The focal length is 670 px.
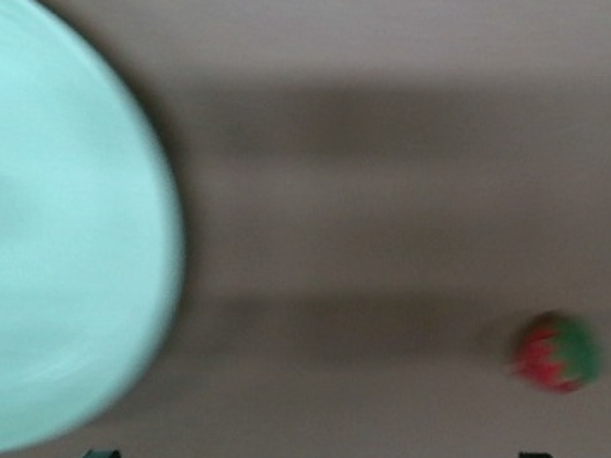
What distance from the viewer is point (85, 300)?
0.284 meters

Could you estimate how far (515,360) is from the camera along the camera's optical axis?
28.6 cm

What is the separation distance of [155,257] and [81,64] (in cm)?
7.5

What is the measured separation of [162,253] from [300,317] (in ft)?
0.214

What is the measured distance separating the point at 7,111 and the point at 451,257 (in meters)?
0.183

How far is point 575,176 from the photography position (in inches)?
10.17

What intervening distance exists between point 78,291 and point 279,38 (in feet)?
0.434

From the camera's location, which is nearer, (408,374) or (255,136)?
(255,136)

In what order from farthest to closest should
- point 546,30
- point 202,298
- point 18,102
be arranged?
point 202,298
point 18,102
point 546,30

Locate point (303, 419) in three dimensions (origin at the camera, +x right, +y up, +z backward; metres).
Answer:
(0.000, -0.085, -0.302)

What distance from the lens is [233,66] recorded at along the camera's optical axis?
25.4cm

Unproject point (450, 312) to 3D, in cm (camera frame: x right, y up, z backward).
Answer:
(6.2, -3.6, -28.1)

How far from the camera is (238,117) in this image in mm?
260

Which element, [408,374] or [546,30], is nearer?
[546,30]

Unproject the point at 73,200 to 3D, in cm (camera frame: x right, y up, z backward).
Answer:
(-9.1, 1.1, -27.2)

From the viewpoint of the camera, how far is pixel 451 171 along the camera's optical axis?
26.1 cm

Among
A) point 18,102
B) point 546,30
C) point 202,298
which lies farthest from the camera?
point 202,298

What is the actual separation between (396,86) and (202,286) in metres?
0.115

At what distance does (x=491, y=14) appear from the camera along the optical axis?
0.241 meters

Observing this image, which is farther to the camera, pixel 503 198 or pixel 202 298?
pixel 202 298

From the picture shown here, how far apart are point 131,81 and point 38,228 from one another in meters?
0.072

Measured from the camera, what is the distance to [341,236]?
273 mm

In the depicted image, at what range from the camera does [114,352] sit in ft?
0.906
